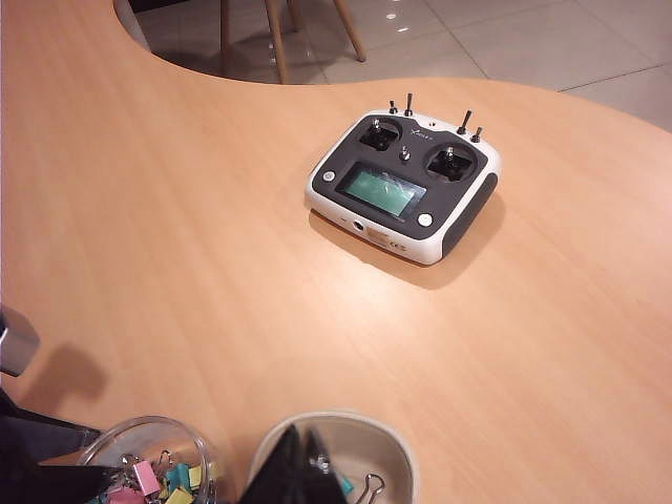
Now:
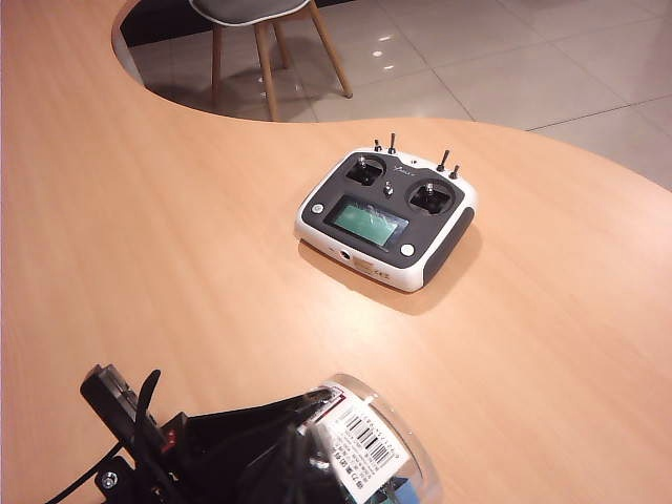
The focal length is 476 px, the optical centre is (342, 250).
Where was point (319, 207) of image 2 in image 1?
[331, 174]
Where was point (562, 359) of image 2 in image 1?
[591, 336]
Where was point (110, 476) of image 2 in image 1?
moved
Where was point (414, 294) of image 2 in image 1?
[432, 267]
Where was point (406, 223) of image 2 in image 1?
[424, 190]
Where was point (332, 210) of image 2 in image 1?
[344, 178]
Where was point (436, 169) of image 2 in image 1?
[456, 132]
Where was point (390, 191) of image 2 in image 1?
[406, 156]
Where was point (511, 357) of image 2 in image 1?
[537, 333]
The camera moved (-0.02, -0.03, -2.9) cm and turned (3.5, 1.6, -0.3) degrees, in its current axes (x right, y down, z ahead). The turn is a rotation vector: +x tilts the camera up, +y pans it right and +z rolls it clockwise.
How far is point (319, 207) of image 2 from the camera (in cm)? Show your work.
In image 1: (331, 174)
Lens distortion: small
Corrected for the turn = (331, 174) rotated by (-3.5, -1.6, 0.3) degrees = (318, 203)
Parallax in y = 203 - 207 = -4 px, too small to triangulate
Depth ≈ 53.8 cm
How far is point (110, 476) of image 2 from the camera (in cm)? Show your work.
In image 1: it moved, so can't triangulate
Depth ≈ 24.1 cm
